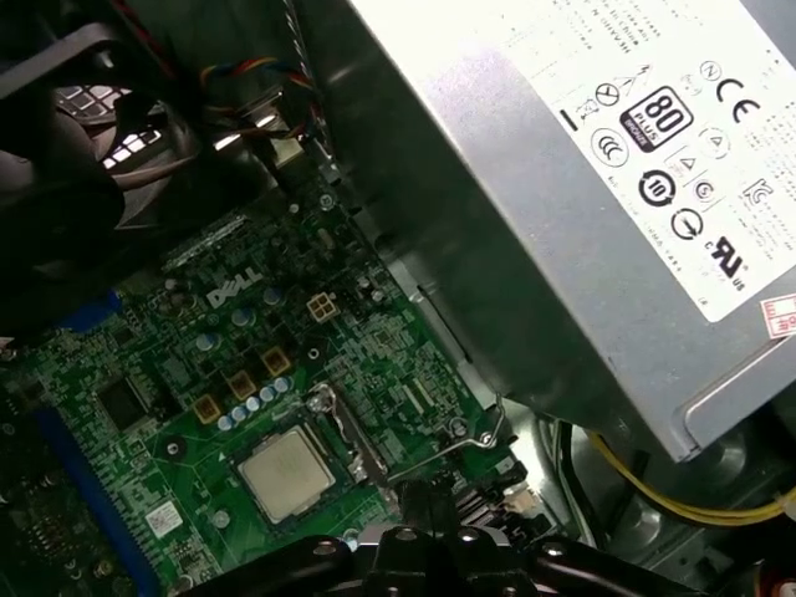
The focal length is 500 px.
Query: Tell me the distance from the camera to the cpu @ (286, 474).
Result: 211mm.
Query: Tell me the distance from the camera to the green motherboard @ (185, 373).
Result: 221mm.
Query: Determine the physical width of the cpu @ (286, 474).
Result: 32mm.
